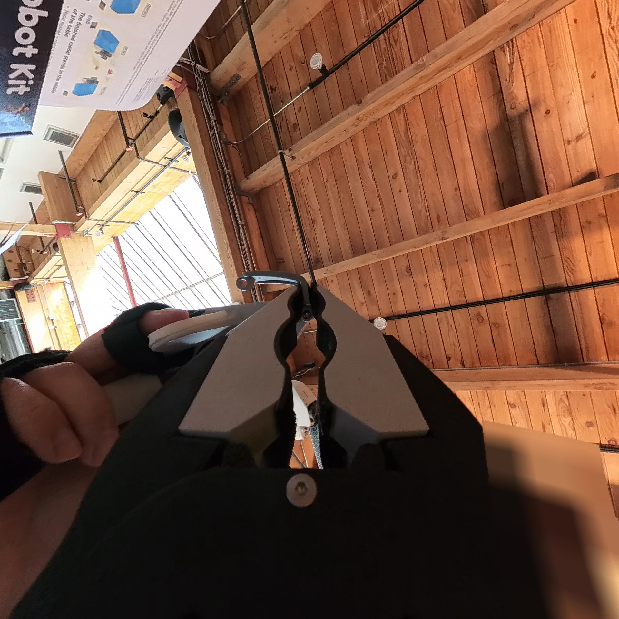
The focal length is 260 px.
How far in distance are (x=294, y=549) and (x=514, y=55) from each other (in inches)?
117.76

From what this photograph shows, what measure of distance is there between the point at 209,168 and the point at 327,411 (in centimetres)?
340.4

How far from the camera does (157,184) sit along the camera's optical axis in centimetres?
463.6

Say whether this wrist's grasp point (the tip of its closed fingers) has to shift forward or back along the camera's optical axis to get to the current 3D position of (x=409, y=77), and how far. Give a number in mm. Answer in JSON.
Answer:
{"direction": "forward", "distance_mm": 1827}

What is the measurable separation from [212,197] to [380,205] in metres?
1.843

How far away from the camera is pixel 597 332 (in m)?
1.881

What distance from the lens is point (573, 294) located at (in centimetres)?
191.1

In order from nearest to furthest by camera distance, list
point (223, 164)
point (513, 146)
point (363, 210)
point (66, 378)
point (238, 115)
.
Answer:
1. point (66, 378)
2. point (513, 146)
3. point (363, 210)
4. point (223, 164)
5. point (238, 115)

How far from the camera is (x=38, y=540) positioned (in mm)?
107

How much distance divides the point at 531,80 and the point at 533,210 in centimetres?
96.4

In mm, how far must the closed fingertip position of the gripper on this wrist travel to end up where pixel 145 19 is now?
406

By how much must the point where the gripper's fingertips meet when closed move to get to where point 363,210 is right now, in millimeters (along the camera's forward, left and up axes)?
(2470, -543, 987)

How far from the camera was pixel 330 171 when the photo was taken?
2731mm

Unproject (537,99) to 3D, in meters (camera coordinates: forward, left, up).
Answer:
(1.840, -1.614, 1.488)

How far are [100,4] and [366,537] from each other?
47.6cm

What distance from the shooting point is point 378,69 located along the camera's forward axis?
91.78 inches

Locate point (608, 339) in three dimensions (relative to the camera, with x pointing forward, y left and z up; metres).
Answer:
(1.858, -2.137, -0.216)

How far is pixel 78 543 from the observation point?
4.7 cm

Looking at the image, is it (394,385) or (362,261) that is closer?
(394,385)

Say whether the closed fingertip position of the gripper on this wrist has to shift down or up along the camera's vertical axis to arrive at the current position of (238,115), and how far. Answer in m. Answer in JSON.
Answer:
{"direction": "up", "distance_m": 2.391}

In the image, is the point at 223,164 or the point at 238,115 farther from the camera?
the point at 238,115

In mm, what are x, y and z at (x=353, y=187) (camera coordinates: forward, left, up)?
(2636, -443, 1235)

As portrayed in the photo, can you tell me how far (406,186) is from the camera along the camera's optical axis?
237.7cm

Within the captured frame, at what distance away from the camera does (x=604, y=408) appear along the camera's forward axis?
193.2 centimetres

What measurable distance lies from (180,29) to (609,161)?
2.620 meters

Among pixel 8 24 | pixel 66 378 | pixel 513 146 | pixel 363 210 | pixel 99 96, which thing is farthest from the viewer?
pixel 363 210
